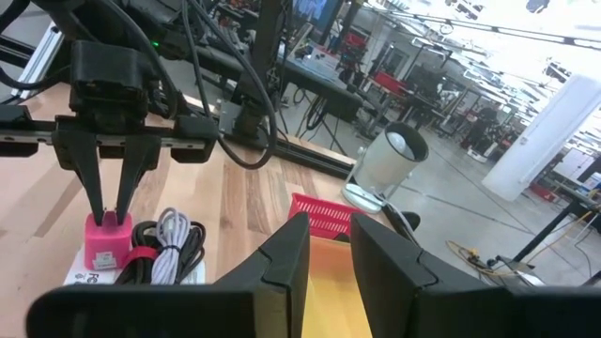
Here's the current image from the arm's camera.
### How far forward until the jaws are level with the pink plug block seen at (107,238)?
roughly 121 mm

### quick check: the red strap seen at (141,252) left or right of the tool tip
left

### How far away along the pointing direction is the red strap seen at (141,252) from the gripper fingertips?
roughly 131 mm

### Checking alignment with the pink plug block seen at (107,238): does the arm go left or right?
left

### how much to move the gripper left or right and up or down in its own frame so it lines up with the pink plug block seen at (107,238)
174 mm left, then 85 mm down

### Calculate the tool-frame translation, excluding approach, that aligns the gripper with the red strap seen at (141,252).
154 mm left, then 106 mm down

